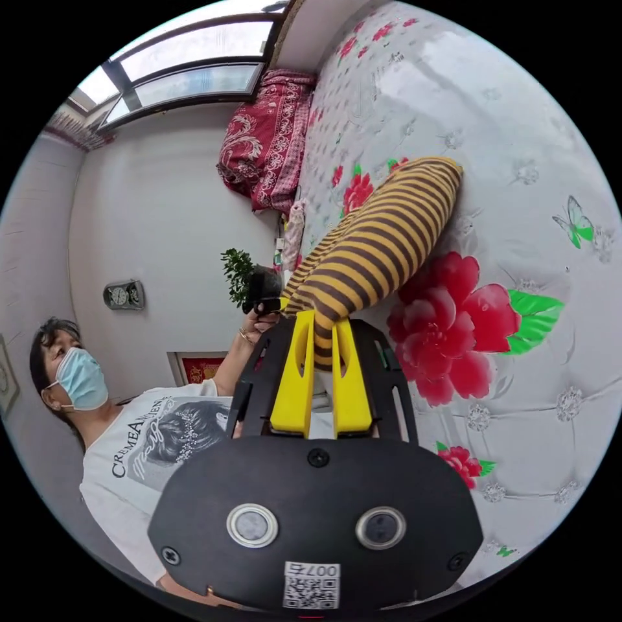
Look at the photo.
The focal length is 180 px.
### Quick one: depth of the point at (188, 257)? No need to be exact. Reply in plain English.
The point at (188, 257) is at a depth of 117 centimetres.

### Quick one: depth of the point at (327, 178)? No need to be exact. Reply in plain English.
The point at (327, 178) is at a depth of 48 centimetres.

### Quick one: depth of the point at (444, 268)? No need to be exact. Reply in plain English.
The point at (444, 268) is at a depth of 16 centimetres.

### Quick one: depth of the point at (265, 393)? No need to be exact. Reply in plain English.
The point at (265, 393) is at a depth of 7 centimetres.

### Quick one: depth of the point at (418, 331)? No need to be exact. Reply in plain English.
The point at (418, 331) is at a depth of 20 centimetres.

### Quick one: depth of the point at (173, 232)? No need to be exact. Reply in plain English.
The point at (173, 232) is at a depth of 106 centimetres.

